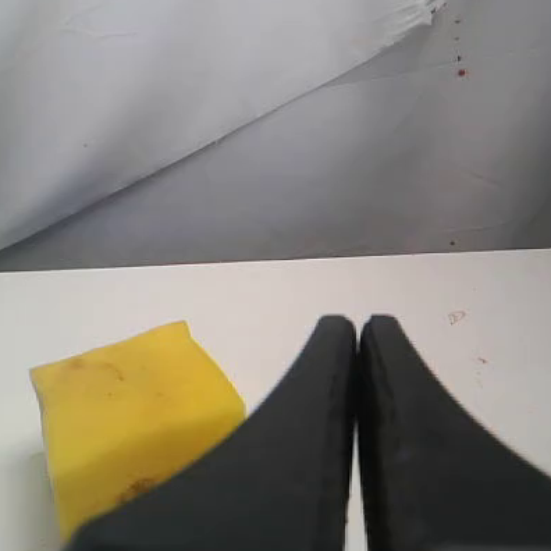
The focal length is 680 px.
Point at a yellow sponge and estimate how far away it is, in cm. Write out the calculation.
Position in the image: (132, 426)
Endpoints: (48, 455), (209, 356)
Size in pixels = √((209 − 48)² + (455 − 356)²) = 189 px
True size ≈ 10.7 cm
Distance from the camera = focal length × true size / size in pixels = 680 × 10.7 / 189 = 38.5 cm
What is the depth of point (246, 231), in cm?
95.4
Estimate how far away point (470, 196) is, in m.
0.92
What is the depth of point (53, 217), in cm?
93.8
